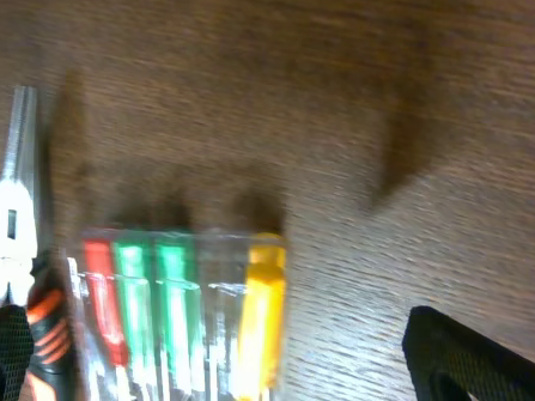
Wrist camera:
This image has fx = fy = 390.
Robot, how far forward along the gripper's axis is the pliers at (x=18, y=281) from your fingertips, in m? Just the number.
0.040
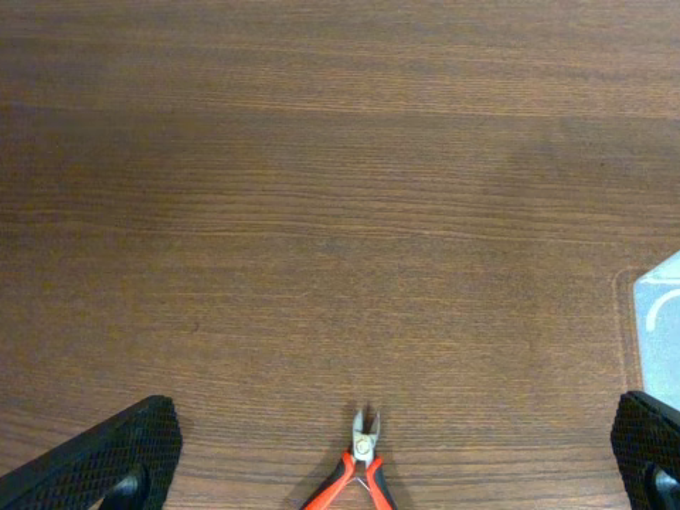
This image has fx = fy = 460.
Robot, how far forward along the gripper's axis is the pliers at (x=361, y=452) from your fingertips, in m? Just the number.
0.126
